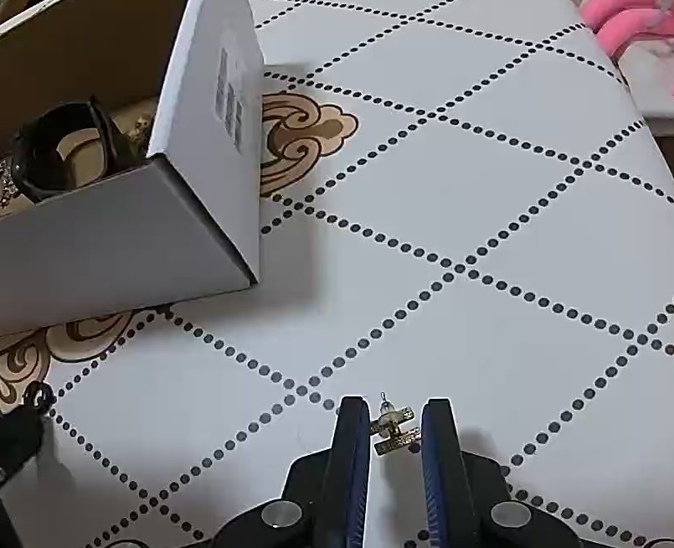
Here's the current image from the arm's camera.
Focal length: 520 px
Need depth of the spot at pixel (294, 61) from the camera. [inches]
Approximately 9 inches.
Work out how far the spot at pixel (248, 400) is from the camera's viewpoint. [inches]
Approximately 6 inches.
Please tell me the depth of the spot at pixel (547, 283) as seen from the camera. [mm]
Approximately 153 millimeters.
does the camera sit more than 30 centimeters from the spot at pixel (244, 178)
No.
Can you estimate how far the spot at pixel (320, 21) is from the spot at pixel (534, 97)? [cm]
Approximately 12 centimeters.
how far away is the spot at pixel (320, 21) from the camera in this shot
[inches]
Approximately 9 inches.
